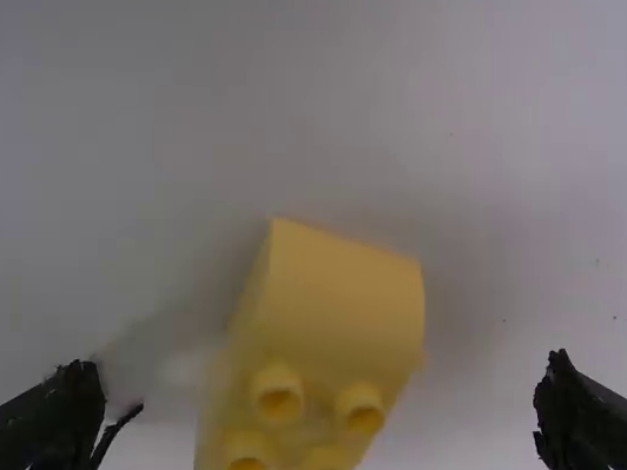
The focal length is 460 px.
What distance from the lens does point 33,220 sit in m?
0.083

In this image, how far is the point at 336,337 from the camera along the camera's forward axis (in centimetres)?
7.6

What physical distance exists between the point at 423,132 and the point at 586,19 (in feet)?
0.117

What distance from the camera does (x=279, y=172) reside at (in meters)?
0.086

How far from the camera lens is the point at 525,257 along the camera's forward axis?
0.339 feet

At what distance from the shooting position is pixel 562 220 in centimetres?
10.1

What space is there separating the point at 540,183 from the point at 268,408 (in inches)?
2.78

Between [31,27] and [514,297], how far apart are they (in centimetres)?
10.9

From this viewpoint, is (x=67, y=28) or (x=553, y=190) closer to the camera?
(x=67, y=28)

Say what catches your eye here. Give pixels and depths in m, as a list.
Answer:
- yellow block (341, 303): 0.078 m

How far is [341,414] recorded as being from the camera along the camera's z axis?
0.079 meters

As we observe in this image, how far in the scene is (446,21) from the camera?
79mm

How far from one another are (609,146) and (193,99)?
3.31 inches

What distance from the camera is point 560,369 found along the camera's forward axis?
8.7 centimetres

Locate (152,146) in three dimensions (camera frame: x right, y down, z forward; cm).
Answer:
(-2.8, -1.6, 8.1)

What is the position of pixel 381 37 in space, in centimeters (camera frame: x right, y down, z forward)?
(1.2, -3.4, 7.8)

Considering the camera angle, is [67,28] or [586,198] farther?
[586,198]
